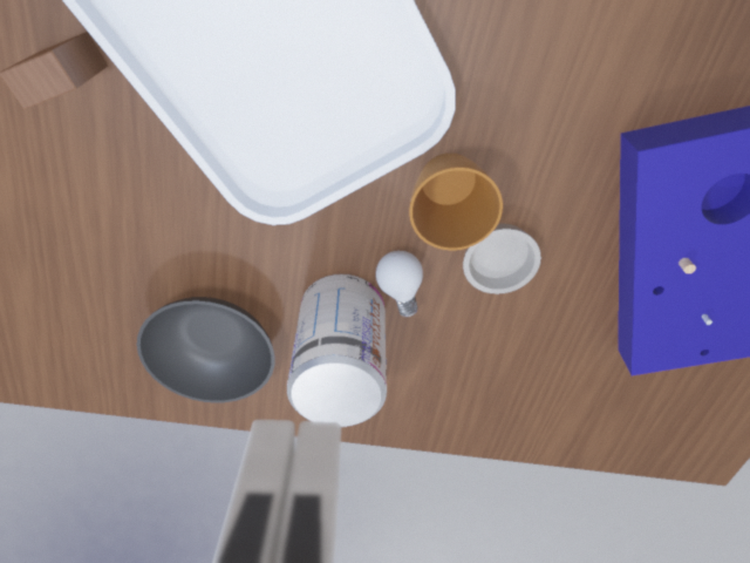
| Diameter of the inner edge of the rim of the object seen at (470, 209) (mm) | 61 mm |
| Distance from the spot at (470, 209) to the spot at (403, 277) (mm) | 74 mm |
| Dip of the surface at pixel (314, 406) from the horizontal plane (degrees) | 0 degrees |
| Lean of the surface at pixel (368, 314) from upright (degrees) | 0 degrees |
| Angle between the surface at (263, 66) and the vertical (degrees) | 90 degrees |
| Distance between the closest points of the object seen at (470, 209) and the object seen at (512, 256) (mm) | 22 mm |
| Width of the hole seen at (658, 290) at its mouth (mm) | 9 mm |
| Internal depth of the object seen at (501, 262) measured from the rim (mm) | 13 mm |
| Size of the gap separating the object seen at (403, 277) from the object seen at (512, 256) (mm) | 34 mm |
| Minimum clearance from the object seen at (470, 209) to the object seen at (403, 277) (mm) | 36 mm |
